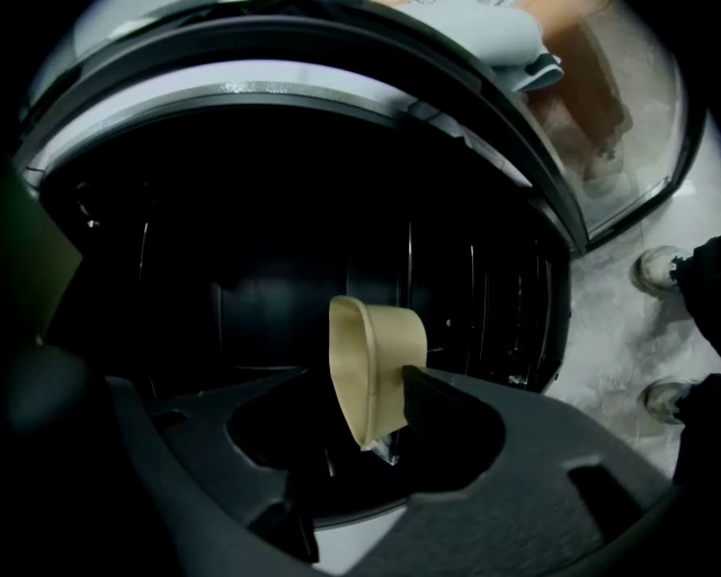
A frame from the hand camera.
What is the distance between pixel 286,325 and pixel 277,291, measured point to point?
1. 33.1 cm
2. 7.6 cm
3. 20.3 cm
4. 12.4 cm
2.

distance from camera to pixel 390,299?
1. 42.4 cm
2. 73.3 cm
1.

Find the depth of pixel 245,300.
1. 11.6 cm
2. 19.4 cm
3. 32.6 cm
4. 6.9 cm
3.

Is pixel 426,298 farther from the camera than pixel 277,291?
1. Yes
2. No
1.

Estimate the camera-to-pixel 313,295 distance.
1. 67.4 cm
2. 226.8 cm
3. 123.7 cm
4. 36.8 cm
4.

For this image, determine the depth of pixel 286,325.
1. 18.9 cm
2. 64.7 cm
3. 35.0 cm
3.

